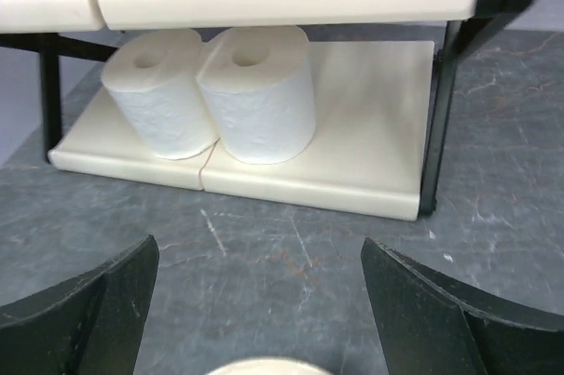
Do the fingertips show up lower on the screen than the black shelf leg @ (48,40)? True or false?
true

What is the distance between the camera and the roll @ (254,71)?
about 12.9 inches

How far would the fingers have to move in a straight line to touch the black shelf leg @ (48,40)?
about 17.3 inches

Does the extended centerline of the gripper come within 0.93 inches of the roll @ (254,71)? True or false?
false

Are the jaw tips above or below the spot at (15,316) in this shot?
above

